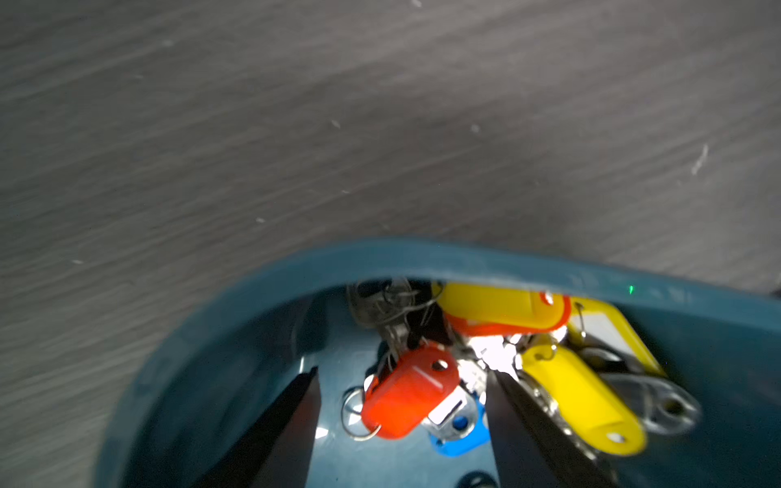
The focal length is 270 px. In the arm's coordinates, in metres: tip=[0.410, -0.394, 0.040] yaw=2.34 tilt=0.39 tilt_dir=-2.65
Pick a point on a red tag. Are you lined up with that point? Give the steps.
Red tag: at (424, 378)
Where the gripper would land: (396, 386)
Offset right in the image ≈ 0.011 m
Offset up in the image ≈ 0.002 m
Image right, in the arm's axes = (cos(yaw), sin(yaw)) = (cos(2.34), sin(2.34)) = (-0.696, 0.718)
Image up, in the arm's axes = (-sin(yaw), cos(yaw)) = (-0.718, -0.696)
Move = offset right * image right + offset up * image up = 0.011 * (-0.696, 0.718) + 0.002 * (-0.718, -0.696) = (-0.009, 0.007) m
New position = tip + move = (0.410, -0.394) + (-0.009, 0.007) = (0.401, -0.387) m
Length of the move = sqrt((-0.009)^2 + 0.007^2) = 0.011 m
Lined up (within 0.02 m)? 0.011 < 0.02, so yes
